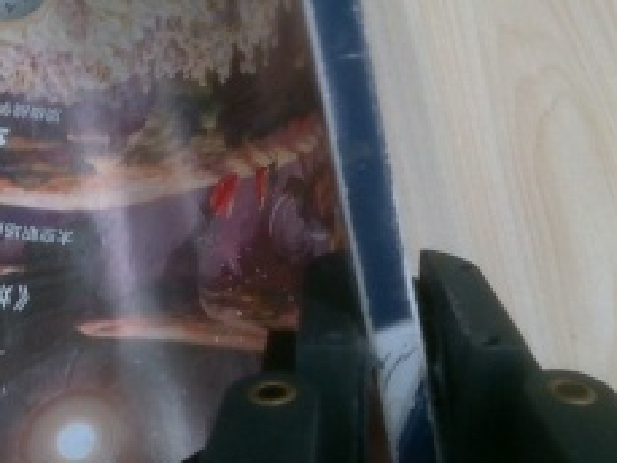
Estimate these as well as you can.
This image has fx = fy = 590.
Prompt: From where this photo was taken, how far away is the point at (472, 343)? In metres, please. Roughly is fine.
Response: 0.07

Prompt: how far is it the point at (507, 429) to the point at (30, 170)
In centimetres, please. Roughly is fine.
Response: 14

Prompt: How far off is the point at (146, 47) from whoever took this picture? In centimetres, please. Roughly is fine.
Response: 18

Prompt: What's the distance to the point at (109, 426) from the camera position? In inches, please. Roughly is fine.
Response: 5

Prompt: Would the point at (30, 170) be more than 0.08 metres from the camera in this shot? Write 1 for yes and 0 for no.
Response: 1

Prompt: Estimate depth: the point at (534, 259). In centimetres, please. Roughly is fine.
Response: 19

